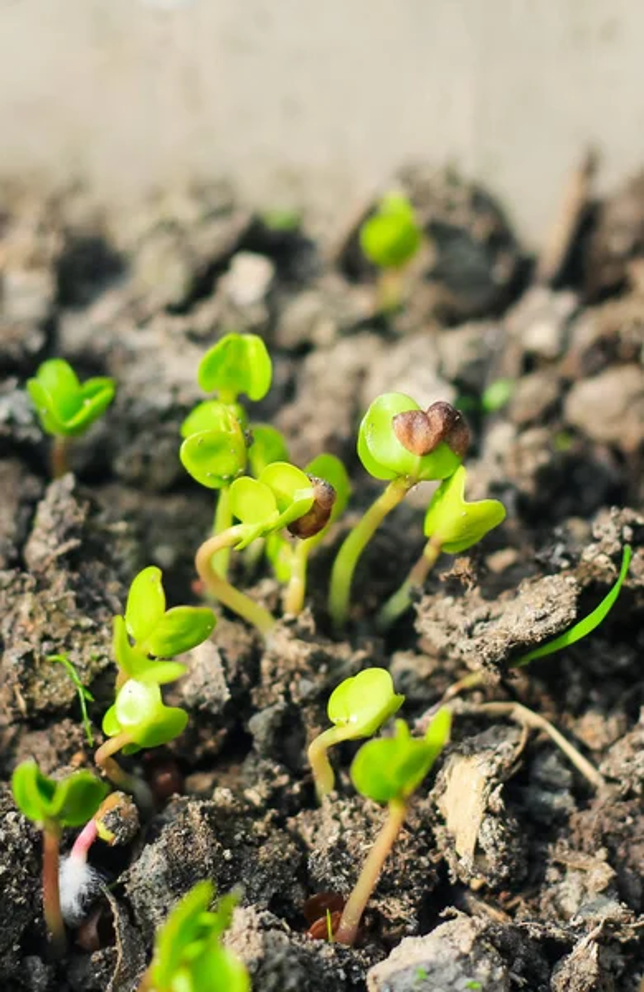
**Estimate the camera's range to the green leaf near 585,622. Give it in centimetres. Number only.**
16.2

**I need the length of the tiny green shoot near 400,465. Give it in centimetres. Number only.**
2.5

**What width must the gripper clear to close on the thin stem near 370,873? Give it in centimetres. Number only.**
0.2

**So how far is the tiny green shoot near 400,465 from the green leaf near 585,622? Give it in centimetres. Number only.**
2.6

